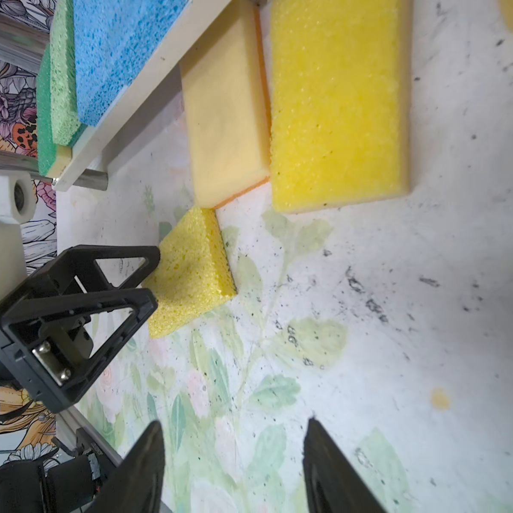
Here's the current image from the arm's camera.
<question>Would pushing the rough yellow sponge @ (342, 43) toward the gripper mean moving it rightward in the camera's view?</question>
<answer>no</answer>
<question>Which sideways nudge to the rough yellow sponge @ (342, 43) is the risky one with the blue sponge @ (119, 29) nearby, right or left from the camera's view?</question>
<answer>left</answer>
